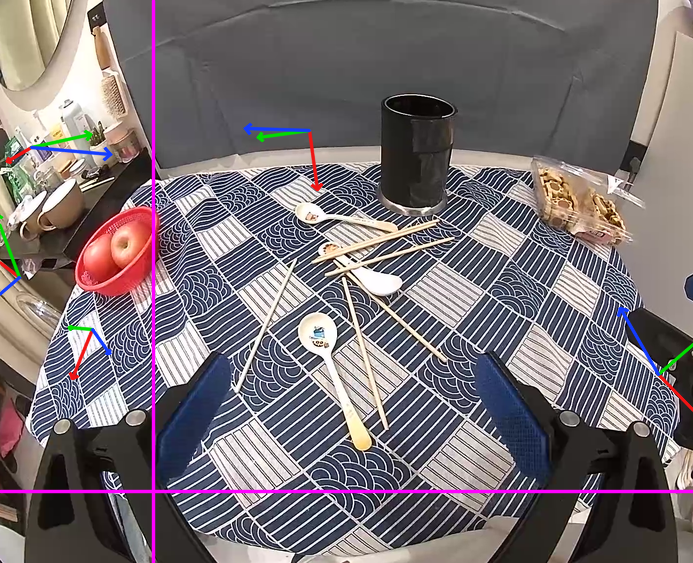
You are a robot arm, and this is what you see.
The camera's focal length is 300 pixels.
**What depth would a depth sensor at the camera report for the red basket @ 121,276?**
33.5 centimetres.

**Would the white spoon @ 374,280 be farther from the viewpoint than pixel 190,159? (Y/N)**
N.

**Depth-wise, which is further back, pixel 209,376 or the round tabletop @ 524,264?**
The round tabletop @ 524,264.

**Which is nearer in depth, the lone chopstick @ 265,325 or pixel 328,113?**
The lone chopstick @ 265,325.

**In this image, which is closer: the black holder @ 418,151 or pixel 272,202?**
The black holder @ 418,151.

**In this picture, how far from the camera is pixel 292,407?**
28.4 centimetres.

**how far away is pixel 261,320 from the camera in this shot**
34.8 centimetres.

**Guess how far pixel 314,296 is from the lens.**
36.5 centimetres.

